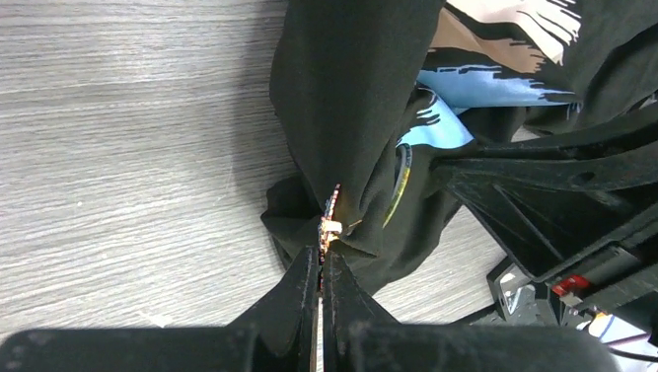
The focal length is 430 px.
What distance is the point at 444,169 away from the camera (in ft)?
0.757

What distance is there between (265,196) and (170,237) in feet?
0.191

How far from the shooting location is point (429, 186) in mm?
263

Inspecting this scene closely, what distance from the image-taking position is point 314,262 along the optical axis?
123 millimetres

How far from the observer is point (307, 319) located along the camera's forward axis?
0.083 m

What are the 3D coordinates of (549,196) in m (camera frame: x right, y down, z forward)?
(0.103, 0.005, 0.198)

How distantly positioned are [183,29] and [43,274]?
13.7cm

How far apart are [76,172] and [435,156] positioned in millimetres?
182

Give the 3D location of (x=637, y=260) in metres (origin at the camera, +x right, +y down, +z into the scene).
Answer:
(0.128, 0.031, 0.175)

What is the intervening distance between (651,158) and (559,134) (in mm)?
54

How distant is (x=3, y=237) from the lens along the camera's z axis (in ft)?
0.622

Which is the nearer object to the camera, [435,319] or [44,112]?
[44,112]

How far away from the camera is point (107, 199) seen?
208 mm

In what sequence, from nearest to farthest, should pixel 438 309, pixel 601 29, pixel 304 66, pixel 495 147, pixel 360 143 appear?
pixel 360 143 < pixel 304 66 < pixel 495 147 < pixel 601 29 < pixel 438 309

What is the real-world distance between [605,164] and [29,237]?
0.840 ft

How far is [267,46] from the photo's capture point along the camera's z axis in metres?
0.225

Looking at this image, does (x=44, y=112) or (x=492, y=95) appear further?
(x=492, y=95)

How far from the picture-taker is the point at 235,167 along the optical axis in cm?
23.7

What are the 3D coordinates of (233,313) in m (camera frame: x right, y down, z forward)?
(-0.061, 0.081, 0.266)

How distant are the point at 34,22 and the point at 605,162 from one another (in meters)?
0.240

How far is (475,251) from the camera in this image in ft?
1.236

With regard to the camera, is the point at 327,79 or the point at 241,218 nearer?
the point at 327,79

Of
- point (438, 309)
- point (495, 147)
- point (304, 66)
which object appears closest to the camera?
point (304, 66)
